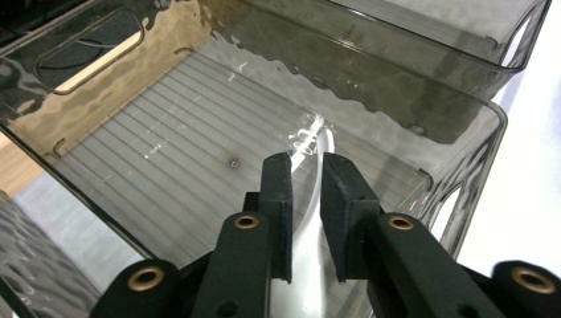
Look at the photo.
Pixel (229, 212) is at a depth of 19.6 cm.
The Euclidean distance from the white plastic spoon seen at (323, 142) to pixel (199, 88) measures 11.9 cm.
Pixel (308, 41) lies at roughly 19.1 cm from the camera.
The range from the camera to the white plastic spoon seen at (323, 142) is 22.3 cm.
